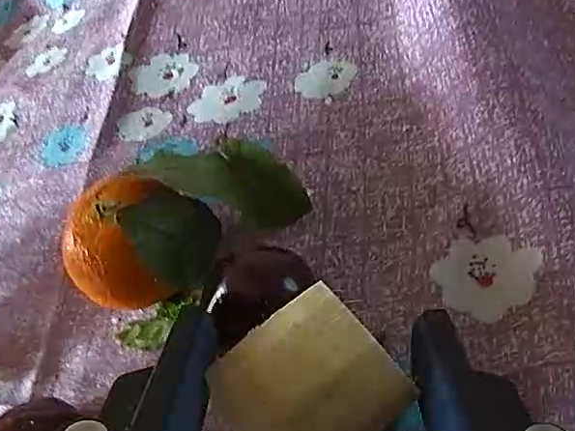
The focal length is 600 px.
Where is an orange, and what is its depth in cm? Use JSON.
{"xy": [100, 259], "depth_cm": 13.9}
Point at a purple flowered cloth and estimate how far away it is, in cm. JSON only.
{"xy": [556, 119], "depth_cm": 15.4}
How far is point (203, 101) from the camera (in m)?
0.205
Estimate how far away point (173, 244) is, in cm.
13.9
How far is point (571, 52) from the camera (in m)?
0.177
